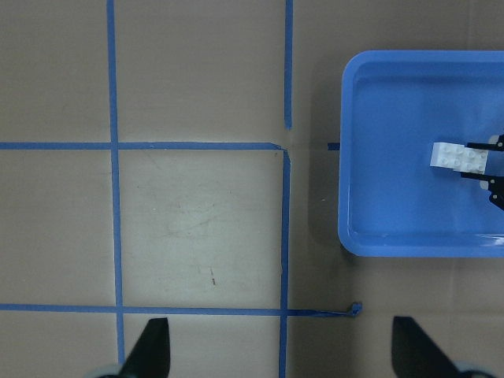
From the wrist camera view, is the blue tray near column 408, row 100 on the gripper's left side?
no
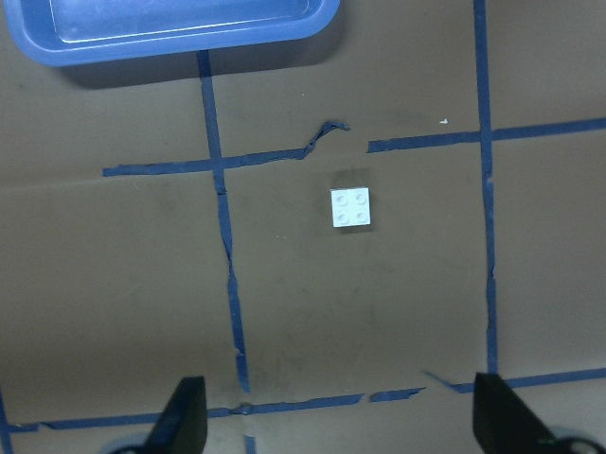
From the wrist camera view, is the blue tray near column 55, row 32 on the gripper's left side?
yes
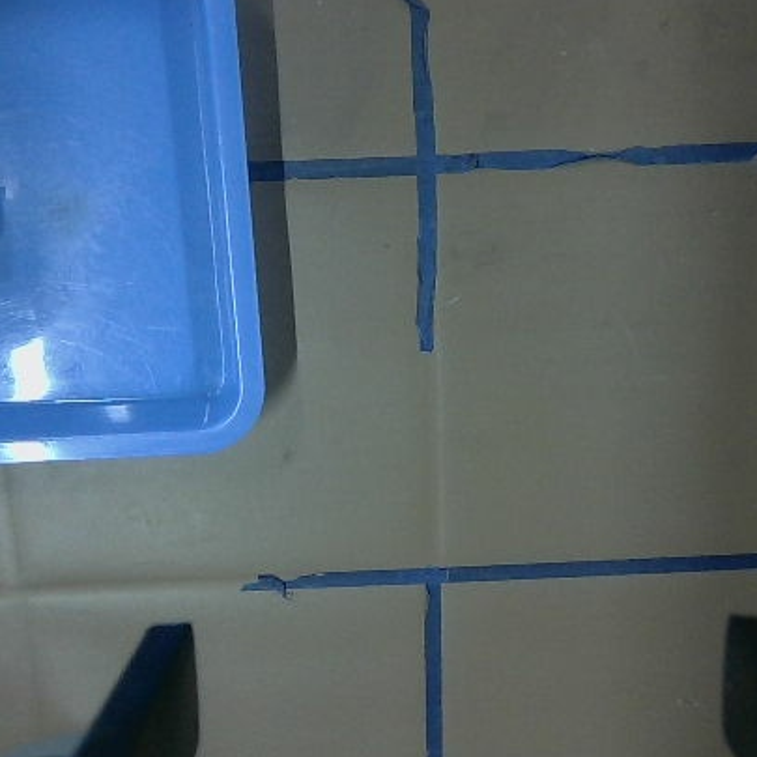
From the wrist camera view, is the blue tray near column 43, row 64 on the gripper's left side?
yes
